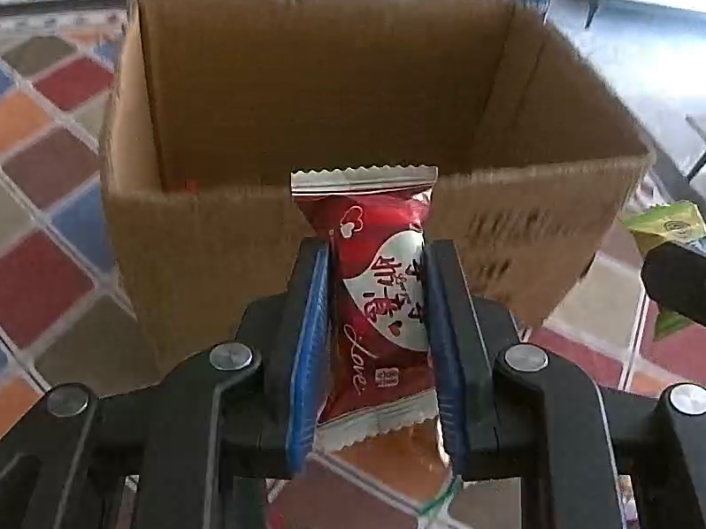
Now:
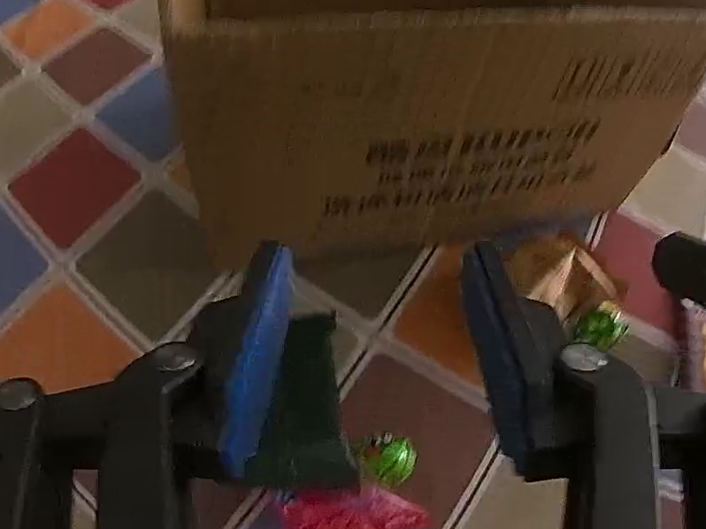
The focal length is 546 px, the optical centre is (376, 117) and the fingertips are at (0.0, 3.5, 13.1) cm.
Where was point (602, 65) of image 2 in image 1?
[507, 217]
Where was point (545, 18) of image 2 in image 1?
[447, 183]
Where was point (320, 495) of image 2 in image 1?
out of view
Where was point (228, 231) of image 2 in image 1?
[166, 350]
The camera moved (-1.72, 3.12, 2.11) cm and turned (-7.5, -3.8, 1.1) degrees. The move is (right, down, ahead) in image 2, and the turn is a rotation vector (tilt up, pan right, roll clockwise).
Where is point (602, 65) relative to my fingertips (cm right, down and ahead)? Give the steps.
Match in image 1: (507, 217)
Lens distortion: too large to triangulate
Depth ≈ 19.2 cm
Right of the camera ≈ 8.5 cm
Down from the camera ≈ -2.0 cm
Offset = (right, down, depth) − fingertips = (8.5, -2.0, 19.2) − (0.0, 3.5, 13.1) = (8.5, -5.5, 6.1) cm
If I closed now, would that point be between the fingertips? no
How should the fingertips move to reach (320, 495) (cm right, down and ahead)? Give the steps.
Match in image 1: out of view, so can't triangulate
Depth ≈ 16.1 cm
Right of the camera ≈ -2.0 cm
Down from the camera ≈ 13.6 cm
Offset = (right, down, depth) − fingertips = (-2.0, 13.6, 16.1) − (0.0, 3.5, 13.1) = (-2.0, 10.1, 3.0) cm
If I closed now, would that point be between the fingertips? no
